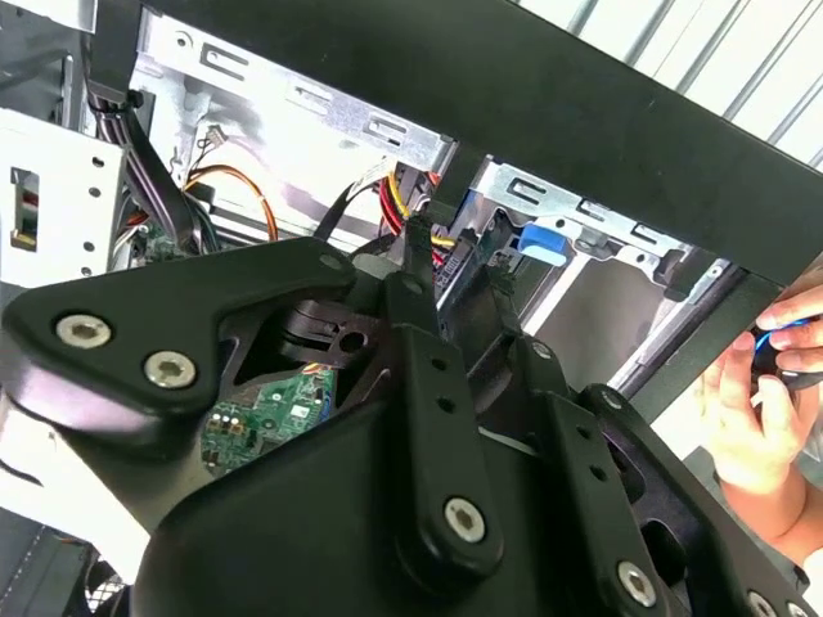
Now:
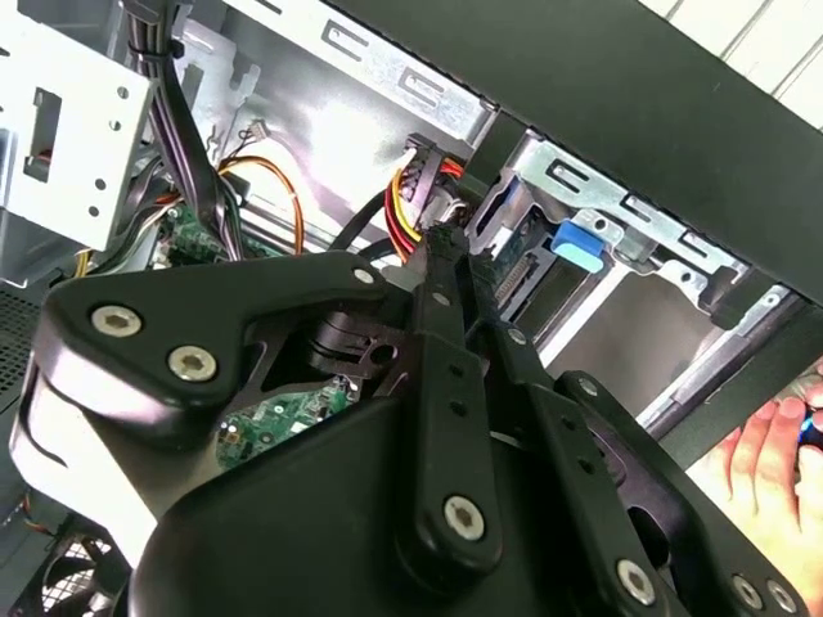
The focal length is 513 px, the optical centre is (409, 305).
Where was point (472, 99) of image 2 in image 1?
[433, 135]
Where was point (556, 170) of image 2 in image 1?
[516, 187]
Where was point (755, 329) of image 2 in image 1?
[704, 297]
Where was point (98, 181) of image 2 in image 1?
[86, 244]
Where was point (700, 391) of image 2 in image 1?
[661, 353]
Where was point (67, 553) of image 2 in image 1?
[98, 560]
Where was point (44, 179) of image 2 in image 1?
[33, 249]
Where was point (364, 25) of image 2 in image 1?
[325, 82]
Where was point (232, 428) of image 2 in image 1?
[234, 420]
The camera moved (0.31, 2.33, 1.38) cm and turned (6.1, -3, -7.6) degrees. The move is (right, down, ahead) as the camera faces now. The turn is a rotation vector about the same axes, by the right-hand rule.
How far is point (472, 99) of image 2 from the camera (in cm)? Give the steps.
Match in image 1: (433, 135)
Lens distortion: small
Corrected for the turn = (433, 135) rotated by (-6.1, 3, 7.6) degrees = (477, 199)
Parallax in y = 199 - 99 = 100 px
Pixels from centre = 199 - 305 = -106 px
Depth = (focal length * move down - pixels from centre * move ahead) / parallax = (513 * 2.33 - (-106) * 1.38) / 100 = (1195.29 - (-146.28)) / 100 = 1341.57 / 100 = 13.4 cm
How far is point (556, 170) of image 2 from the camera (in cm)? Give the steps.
Match in image 1: (516, 187)
Lens distortion: small
Corrected for the turn = (516, 187) rotated by (-6.1, 3, 7.6) degrees = (553, 259)
Parallax in y = 259 - 170 = 89 px
Pixels from centre = 259 - 305 = -46 px
Depth = (focal length * move down - pixels from centre * move ahead) / parallax = (513 * 2.33 - (-46) * 1.38) / 89 = (1195.29 - (-63.48)) / 89 = 1258.77 / 89 = 14.1 cm
